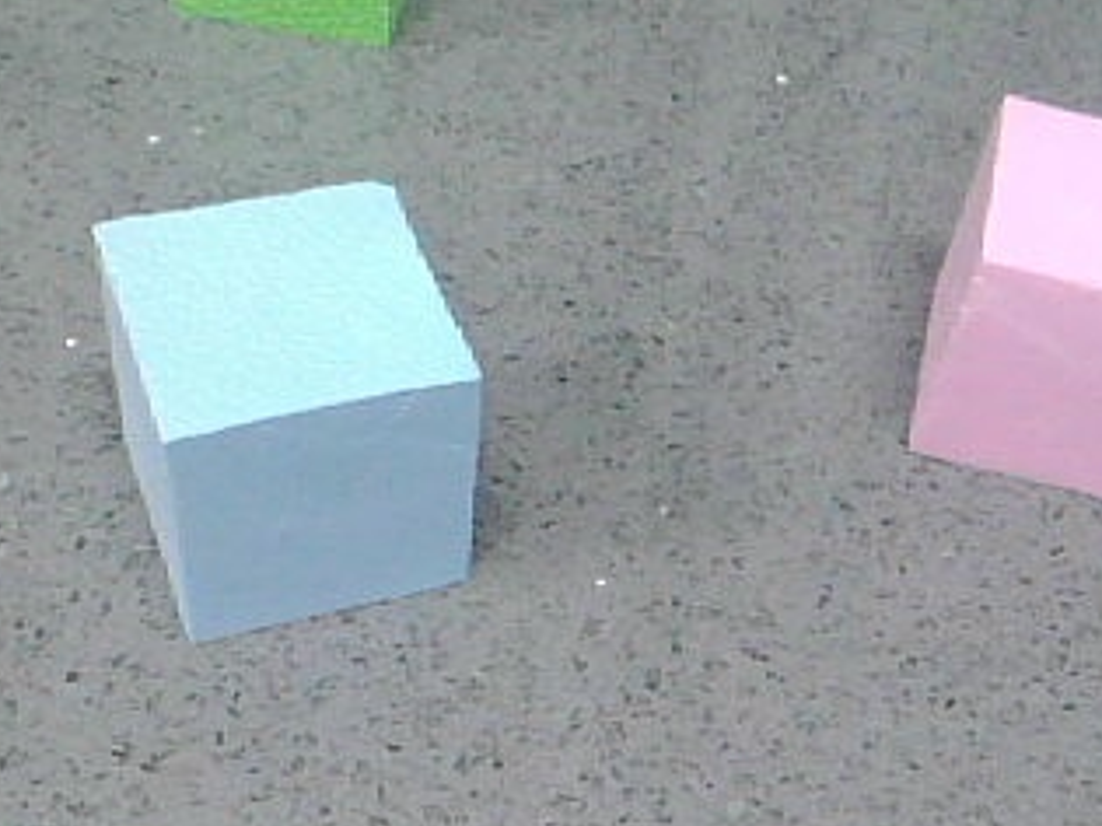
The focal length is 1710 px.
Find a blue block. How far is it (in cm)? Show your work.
Position in the image: (302, 383)
Endpoints: (256, 202), (349, 608)
Apparent span = √((349 − 256)² + (608 − 202)²) = 417 px
Real span ≈ 8.2 cm
Depth = focal length × real span ÷ apparent span = 1710 × 8.2 ÷ 417 = 33.6 cm
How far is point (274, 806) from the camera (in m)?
0.326
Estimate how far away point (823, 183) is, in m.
0.460
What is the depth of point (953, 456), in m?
0.400
